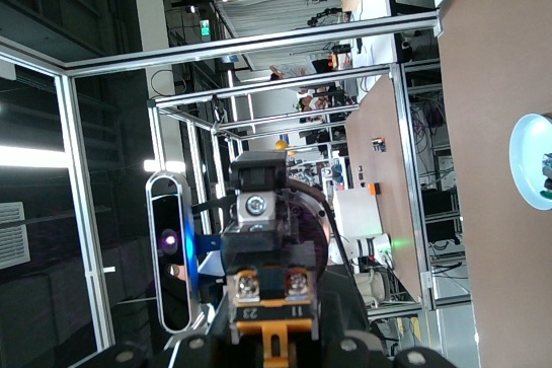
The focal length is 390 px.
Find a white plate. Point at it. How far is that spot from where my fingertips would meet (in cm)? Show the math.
Where the fingertips would meet: pixel (284, 315), depth ≈ 16.4 cm
White plate: pixel (536, 136), depth ≈ 74.5 cm
Ahead = object depth - fingertip depth = 74.5 - 16.4 = 58.1 cm
Right of the fingertips ≈ 44.3 cm
Down from the fingertips ≈ -13.0 cm
Distance = sqrt(ahead^2 + right^2 + down^2) = sqrt(58.1^2 + 44.3^2 + (-13.0)^2) = 74.2 cm
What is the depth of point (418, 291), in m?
1.954
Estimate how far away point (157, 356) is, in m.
0.121
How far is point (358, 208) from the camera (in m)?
2.768
